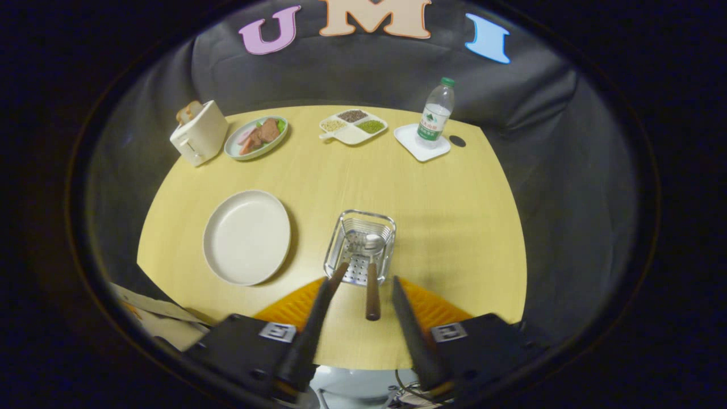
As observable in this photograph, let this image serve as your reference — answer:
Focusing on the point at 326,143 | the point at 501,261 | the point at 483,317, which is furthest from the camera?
the point at 326,143

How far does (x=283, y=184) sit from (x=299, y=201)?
73 mm

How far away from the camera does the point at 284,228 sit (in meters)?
0.32

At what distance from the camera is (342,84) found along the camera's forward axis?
0.52 m

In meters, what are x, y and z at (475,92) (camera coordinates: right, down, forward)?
(0.355, -0.448, 0.408)

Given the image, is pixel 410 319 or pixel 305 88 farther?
pixel 305 88

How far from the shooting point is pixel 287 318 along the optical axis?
0.08m

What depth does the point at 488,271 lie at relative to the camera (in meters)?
0.30

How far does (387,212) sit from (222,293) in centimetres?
40.8

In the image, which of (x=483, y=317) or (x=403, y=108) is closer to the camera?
(x=483, y=317)

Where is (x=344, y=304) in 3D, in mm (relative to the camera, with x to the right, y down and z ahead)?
(-39, 178, 276)

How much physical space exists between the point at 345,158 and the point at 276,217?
0.22 m

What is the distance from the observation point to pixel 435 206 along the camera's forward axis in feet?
1.21

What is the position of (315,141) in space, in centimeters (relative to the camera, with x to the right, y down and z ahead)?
(-14.3, -22.3, 46.4)

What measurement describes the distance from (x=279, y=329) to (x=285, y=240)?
26.8 cm

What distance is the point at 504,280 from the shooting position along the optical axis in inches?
11.43

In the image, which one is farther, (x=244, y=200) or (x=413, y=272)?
(x=244, y=200)

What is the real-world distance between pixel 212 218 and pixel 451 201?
1.736ft

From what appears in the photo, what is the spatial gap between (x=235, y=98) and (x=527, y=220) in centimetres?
138.5

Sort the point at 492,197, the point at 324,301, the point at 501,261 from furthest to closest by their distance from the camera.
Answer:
1. the point at 492,197
2. the point at 501,261
3. the point at 324,301

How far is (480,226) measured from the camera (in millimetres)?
348

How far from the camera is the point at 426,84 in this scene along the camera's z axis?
46.7 centimetres

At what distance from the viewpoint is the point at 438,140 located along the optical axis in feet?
1.50
